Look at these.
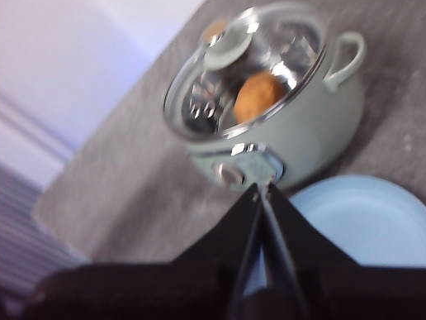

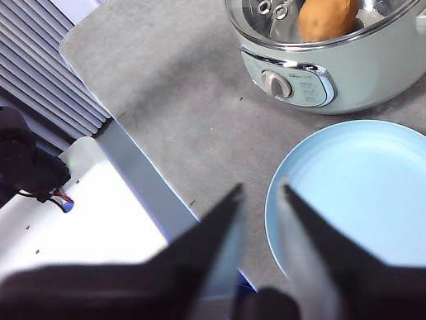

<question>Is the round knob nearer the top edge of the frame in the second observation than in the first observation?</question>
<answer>yes</answer>
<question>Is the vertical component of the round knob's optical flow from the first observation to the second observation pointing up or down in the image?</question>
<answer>up</answer>
